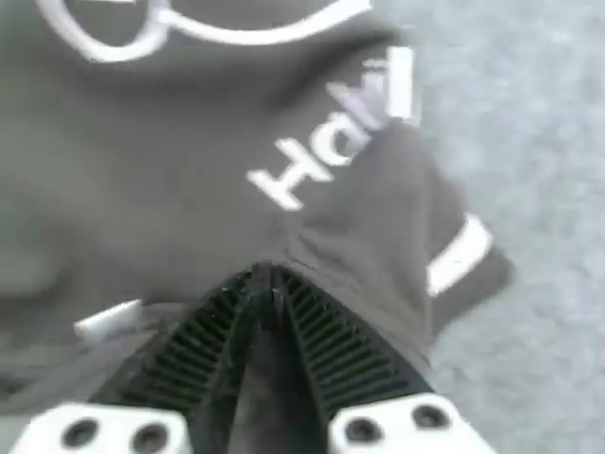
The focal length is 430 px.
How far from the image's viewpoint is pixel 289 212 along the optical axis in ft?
0.46

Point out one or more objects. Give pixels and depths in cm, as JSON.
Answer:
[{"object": "crumpled dark brown cotton shirt", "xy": [142, 199], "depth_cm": 13.3}]

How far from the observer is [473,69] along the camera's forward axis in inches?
5.49

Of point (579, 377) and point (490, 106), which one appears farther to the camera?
point (579, 377)

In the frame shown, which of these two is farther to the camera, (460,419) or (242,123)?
(242,123)

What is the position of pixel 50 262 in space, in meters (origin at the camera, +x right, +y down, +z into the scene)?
(-0.075, 0.012, 0.131)

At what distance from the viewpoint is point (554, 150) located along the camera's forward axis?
5.95 inches

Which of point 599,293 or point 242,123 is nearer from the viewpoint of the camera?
point 242,123

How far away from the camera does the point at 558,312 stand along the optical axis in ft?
0.56

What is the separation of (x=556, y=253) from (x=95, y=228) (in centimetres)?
16.3

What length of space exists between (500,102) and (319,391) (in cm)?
11.3

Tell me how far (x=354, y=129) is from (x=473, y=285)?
0.241 ft

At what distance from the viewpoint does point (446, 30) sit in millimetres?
135

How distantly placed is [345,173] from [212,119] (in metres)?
0.04

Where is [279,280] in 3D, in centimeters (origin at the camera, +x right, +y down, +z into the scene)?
(-0.5, 1.7, 12.7)

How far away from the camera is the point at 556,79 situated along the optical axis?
0.14 m

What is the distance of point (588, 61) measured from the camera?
0.14m

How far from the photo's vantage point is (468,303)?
0.16 metres
